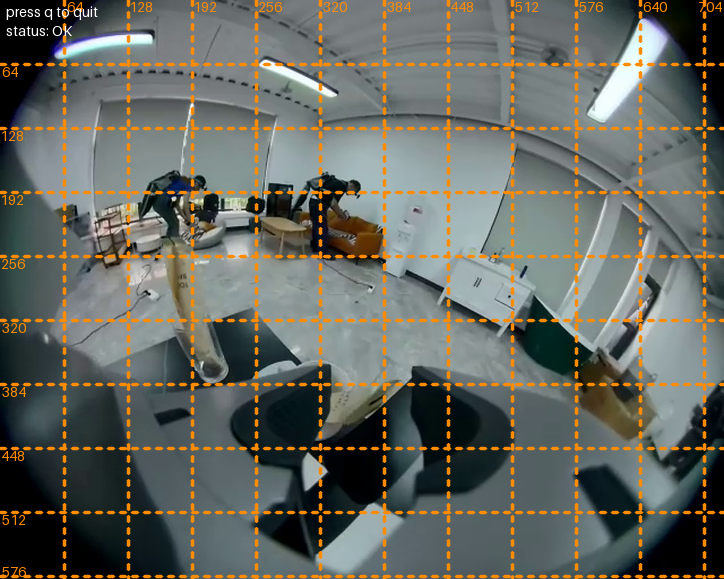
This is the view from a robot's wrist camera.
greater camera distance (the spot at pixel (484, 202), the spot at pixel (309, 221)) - the spot at pixel (309, 221)
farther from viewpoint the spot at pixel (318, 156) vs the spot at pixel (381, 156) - the spot at pixel (318, 156)
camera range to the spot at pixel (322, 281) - 209 centimetres
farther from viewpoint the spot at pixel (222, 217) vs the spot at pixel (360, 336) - the spot at pixel (222, 217)
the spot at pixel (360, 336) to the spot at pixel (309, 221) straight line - 283 centimetres
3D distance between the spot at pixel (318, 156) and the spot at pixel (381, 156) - 174 centimetres
